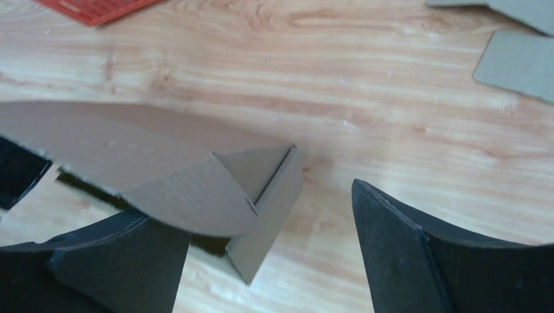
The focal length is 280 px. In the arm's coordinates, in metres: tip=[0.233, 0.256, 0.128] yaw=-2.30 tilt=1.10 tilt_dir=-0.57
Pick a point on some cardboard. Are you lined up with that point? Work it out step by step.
Cardboard: at (514, 68)
Going straight down, the gripper lands at: (282, 192)
Error right in the image ≈ 0.174 m
Error up in the image ≈ 0.101 m
Image right, in the arm's axes = (cos(yaw), sin(yaw)) = (cos(-2.30), sin(-2.30)) = (-0.666, -0.746)
Image up, in the arm's axes = (-sin(yaw), cos(yaw)) = (0.746, -0.666)
Move = error right * image right + error up * image up = 0.174 * (-0.666, -0.746) + 0.101 * (0.746, -0.666) = (-0.041, -0.197) m
New position = tip + move = (0.233, 0.256) + (-0.041, -0.197) = (0.192, 0.059) m
Length of the move = sqrt((-0.041)^2 + (-0.197)^2) = 0.201 m
Lined up (within 0.02 m)? 0.201 >= 0.02, so no
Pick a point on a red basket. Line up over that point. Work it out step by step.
Red basket: at (93, 12)
Going straight down, the gripper lands at: (282, 192)
Error right in the image ≈ -0.248 m
Error up in the image ≈ 0.225 m
Image right, in the arm's axes = (cos(yaw), sin(yaw)) = (cos(-2.30), sin(-2.30)) = (-0.666, -0.746)
Image up, in the arm's axes = (-sin(yaw), cos(yaw)) = (0.746, -0.666)
Move = error right * image right + error up * image up = -0.248 * (-0.666, -0.746) + 0.225 * (0.746, -0.666) = (0.333, 0.035) m
New position = tip + move = (0.233, 0.256) + (0.333, 0.035) = (0.566, 0.291) m
Length of the move = sqrt(0.333^2 + 0.035^2) = 0.335 m
Lined up before moving (within 0.02 m)? 0.335 >= 0.02, so no
